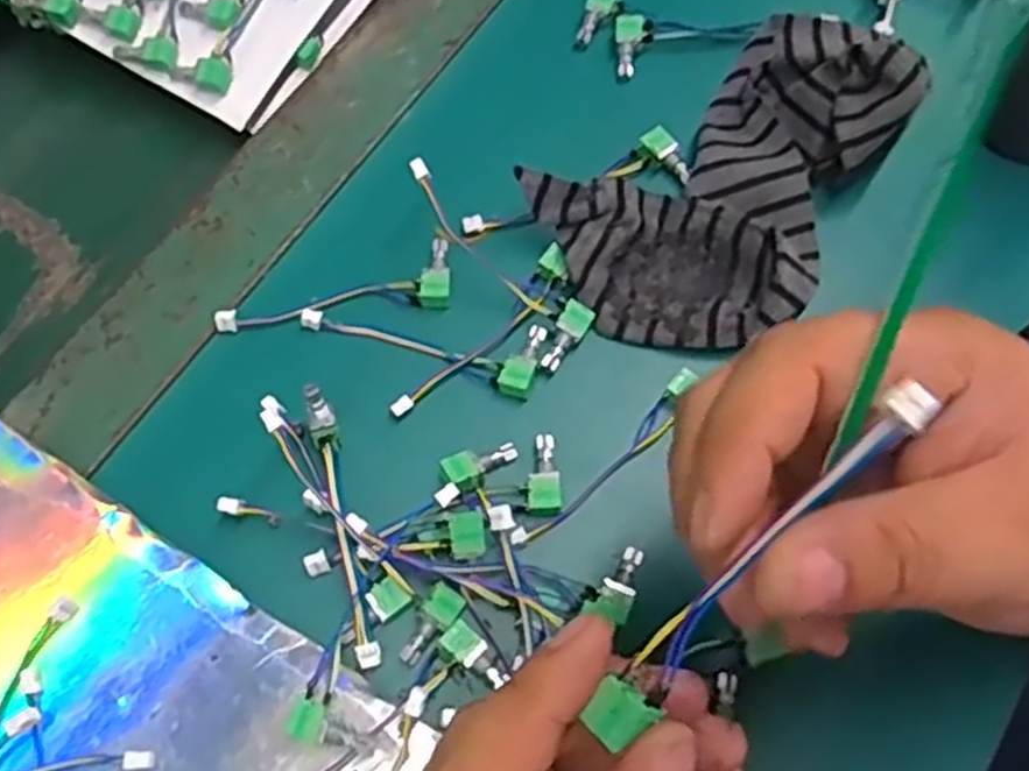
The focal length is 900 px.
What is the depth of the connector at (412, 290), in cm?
35.5
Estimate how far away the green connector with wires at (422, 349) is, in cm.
34.1
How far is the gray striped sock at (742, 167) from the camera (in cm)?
34.7
